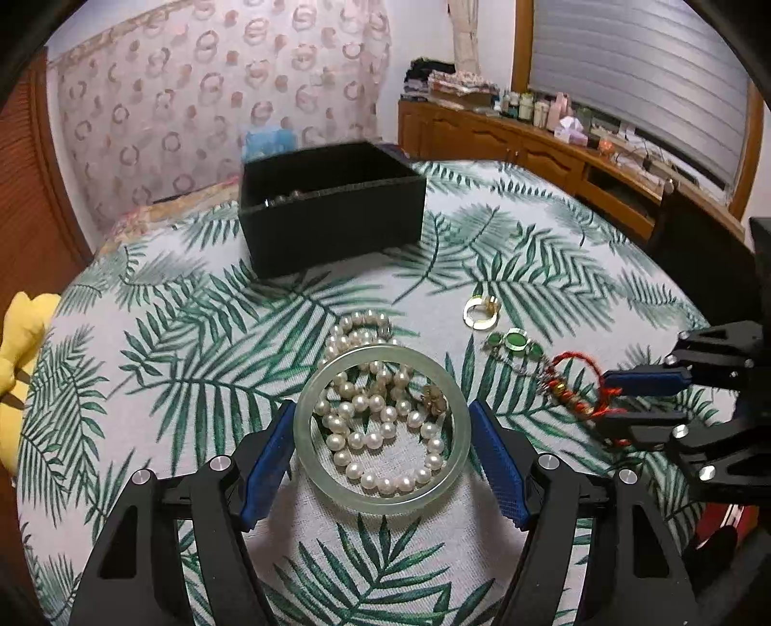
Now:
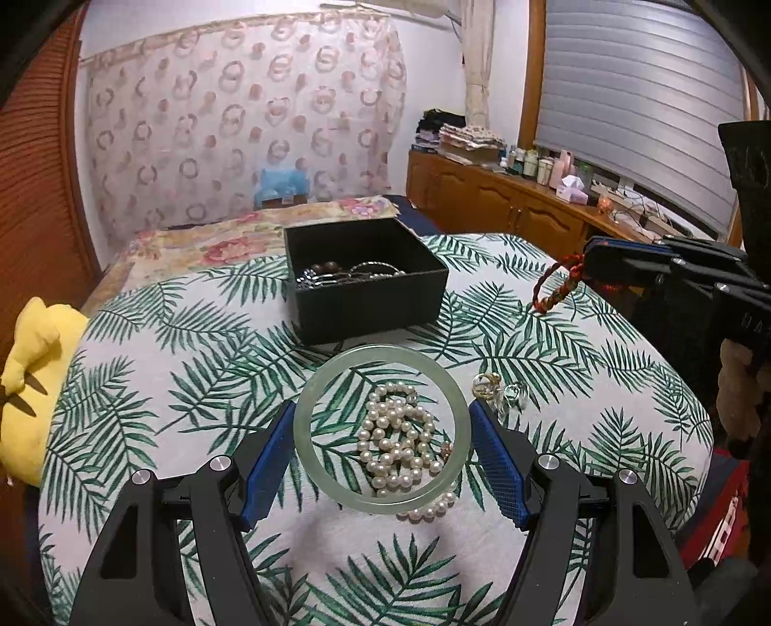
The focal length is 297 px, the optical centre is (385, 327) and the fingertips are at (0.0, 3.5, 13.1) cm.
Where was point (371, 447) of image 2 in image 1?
[330, 395]
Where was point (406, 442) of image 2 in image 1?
[374, 386]
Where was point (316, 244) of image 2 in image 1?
[279, 175]
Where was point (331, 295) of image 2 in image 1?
[286, 214]
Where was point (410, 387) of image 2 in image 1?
[383, 317]
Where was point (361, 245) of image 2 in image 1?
[332, 172]
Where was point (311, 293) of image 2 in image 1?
[263, 213]
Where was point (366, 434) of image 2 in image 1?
[326, 379]
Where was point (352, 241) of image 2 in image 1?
[321, 169]
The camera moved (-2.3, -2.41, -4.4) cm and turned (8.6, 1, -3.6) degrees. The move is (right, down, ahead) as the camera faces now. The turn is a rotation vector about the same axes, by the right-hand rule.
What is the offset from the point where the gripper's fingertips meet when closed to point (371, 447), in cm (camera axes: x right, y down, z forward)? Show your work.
In image 1: (330, 395)
Lens distortion: small
Without the rotation = (330, 395) rotated by (-8.6, -1, 3.6) degrees = (316, 440)
Parallax in x = 316 - 371 = -55 px
Pixels from centre = 316 - 385 = -69 px
Depth = (focal length * move right - pixels from centre * move ahead) / parallax = (297 * (-2.3) - (-69) * (-4.4)) / (-55) = (-683.1 - 303.6) / (-55) = -986.7 / (-55) = 17.9 cm
Right of the camera ~ -0.9 cm
Down from the camera ~ 7.7 cm
Offset = (right, down, depth) - fingertips = (-0.9, 7.7, 17.9) - (0.0, 3.5, 13.1) = (-0.9, 4.2, 4.8) cm
Between the fingers? no
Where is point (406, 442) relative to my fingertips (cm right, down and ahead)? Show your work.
In image 1: (374, 386)
Lens distortion: small
Without the rotation = (374, 386) rotated by (-8.6, -1, 3.6) degrees = (363, 433)
Parallax in x = 363 - 406 = -43 px
Pixels from centre = 363 - 385 = -22 px
Depth = (focal length * move right - pixels from centre * move ahead) / parallax = (297 * (-2.3) - (-22) * (-4.4)) / (-43) = (-683.1 - 96.8) / (-43) = -779.9 / (-43) = 18.1 cm
Right of the camera ~ 1.3 cm
Down from the camera ~ 7.4 cm
Offset = (right, down, depth) - fingertips = (1.3, 7.4, 18.1) - (0.0, 3.5, 13.1) = (1.3, 3.9, 5.0) cm
Between the fingers? no
